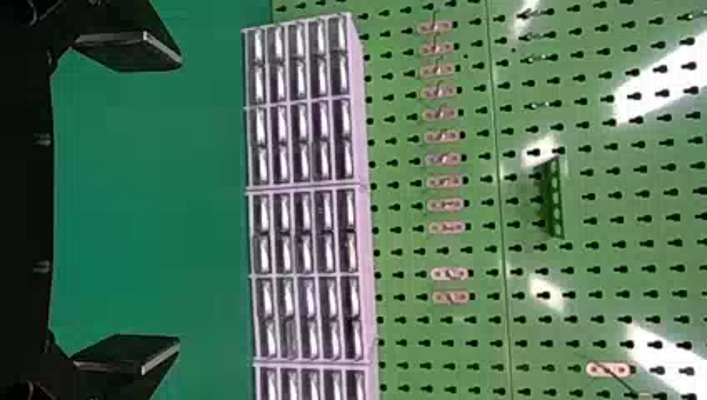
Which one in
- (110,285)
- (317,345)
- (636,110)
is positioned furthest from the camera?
(636,110)

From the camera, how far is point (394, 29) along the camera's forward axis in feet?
2.682

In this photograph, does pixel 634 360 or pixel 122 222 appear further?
pixel 634 360

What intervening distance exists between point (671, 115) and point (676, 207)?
18.3 centimetres

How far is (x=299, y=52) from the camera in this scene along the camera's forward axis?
0.690 meters

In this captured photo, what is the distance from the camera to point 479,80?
77.8cm

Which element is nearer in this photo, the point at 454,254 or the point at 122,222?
the point at 122,222

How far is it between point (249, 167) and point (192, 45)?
232mm

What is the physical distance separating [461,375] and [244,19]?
873mm

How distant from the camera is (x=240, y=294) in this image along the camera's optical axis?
0.666 metres

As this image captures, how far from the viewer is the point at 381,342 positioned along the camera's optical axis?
803 millimetres

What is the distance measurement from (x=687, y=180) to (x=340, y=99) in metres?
0.696

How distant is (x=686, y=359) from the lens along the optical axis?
0.688 m

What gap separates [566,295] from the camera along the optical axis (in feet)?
2.442

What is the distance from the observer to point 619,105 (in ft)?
2.379

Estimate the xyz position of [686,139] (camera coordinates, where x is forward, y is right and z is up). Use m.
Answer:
(0.701, 0.651, 0.126)

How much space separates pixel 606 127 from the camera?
0.727 metres

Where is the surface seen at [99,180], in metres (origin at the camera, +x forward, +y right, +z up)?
(0.423, -0.304, 0.027)

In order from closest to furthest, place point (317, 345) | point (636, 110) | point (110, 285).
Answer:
point (110, 285) → point (317, 345) → point (636, 110)

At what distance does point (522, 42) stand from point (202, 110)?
0.663m

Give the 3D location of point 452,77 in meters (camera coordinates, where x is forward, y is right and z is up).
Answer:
(0.789, 0.214, 0.277)

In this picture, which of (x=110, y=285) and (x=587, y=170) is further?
(x=587, y=170)

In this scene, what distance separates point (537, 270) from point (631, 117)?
363mm
